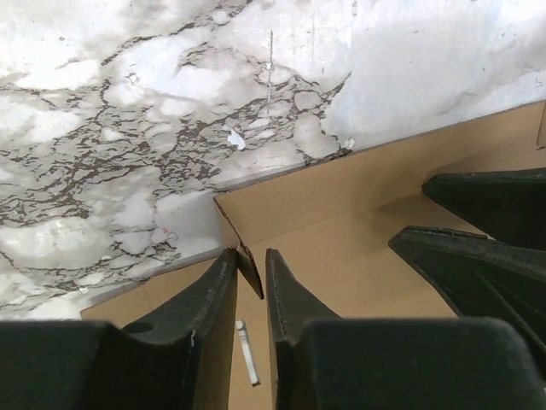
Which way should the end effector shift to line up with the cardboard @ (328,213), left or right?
right
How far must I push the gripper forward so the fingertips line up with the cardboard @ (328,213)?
3.5 centimetres
